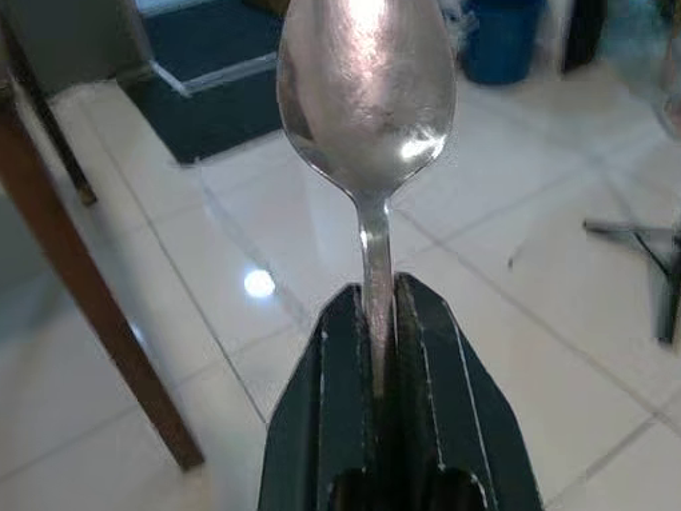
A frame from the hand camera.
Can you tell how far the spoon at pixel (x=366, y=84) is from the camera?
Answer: The camera is 4.5 inches from the spoon at pixel (x=366, y=84).
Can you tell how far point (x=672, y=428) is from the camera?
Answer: The camera is 34.6 inches from point (x=672, y=428).
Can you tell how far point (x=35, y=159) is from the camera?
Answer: The camera is 20.0 inches from point (x=35, y=159).
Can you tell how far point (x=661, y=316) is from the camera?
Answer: The camera is 39.7 inches from point (x=661, y=316).
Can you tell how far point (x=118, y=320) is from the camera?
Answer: The camera is 26.1 inches from point (x=118, y=320).
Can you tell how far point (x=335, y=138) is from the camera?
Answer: The camera is 4.7 inches from point (x=335, y=138).
